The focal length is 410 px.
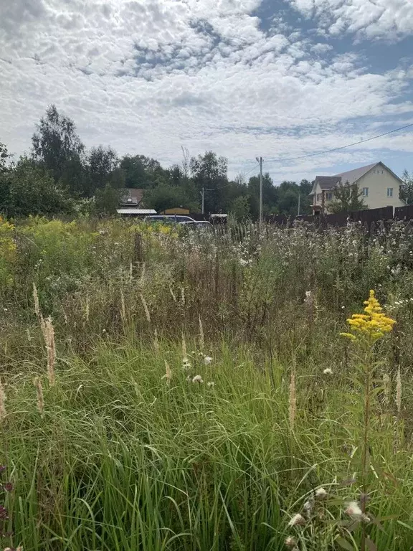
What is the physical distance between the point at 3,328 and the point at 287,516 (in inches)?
124

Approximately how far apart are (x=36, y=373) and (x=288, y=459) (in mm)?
1491

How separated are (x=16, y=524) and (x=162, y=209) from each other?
50.6 metres

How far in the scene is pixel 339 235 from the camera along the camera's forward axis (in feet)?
24.4

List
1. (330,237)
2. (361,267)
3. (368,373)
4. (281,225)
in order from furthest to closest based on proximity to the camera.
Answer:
(281,225) → (330,237) → (361,267) → (368,373)

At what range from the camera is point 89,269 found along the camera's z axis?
18.9 ft

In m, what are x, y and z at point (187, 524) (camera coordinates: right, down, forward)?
(-0.07, 0.90, 1.48)

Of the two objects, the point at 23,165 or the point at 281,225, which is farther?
the point at 23,165

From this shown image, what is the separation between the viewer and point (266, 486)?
1.57 meters

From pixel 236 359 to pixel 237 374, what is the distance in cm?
34

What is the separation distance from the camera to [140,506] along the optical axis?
1.57 metres

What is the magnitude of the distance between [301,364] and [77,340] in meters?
1.75

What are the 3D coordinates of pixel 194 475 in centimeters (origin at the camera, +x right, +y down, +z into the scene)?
(-5, 79, 162)

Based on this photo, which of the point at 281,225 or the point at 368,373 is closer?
the point at 368,373

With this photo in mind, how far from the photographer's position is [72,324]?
3.57 metres

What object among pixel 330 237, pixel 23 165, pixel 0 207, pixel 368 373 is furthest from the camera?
pixel 23 165

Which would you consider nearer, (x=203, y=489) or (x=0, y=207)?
(x=203, y=489)

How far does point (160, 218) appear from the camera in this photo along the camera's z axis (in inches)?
824

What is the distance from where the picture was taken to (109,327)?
136 inches

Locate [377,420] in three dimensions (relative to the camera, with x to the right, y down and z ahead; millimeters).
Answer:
(717, 605, 1713)

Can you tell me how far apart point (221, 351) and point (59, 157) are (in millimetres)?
44601

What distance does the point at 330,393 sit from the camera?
2244 mm

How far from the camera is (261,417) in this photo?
2.00 metres
